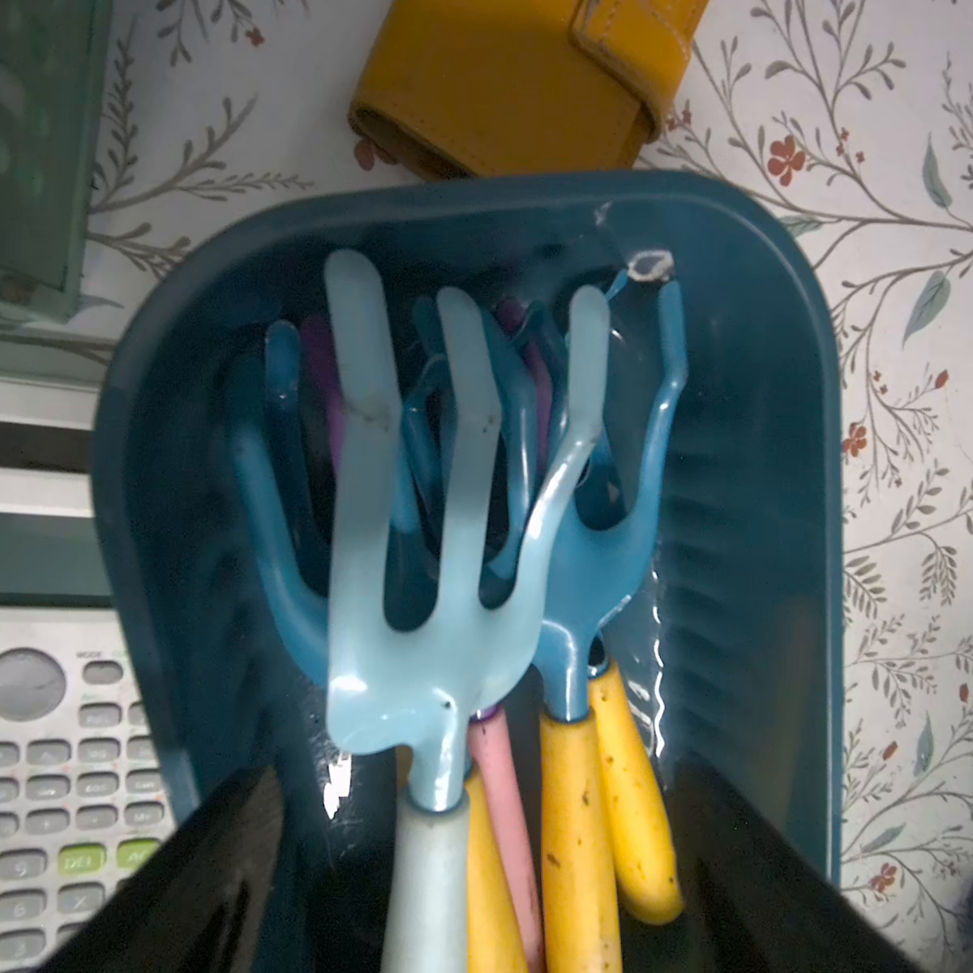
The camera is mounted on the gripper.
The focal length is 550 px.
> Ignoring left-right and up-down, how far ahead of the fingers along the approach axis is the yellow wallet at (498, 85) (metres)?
Approx. 0.112 m.
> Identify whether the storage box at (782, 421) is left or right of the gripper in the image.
Right.
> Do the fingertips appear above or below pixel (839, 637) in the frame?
Below.
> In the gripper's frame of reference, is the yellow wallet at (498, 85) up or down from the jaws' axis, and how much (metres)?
Up by 0.112 m.
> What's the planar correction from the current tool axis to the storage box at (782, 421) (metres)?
Right by 0.086 m, then up by 0.036 m.
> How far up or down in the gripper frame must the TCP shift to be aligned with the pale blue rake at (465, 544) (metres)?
Up by 0.022 m.
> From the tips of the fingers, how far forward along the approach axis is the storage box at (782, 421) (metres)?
Approx. 0.077 m.
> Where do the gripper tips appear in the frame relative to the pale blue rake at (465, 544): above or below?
Below.
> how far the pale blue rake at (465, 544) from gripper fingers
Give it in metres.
Approx. 0.046 m.
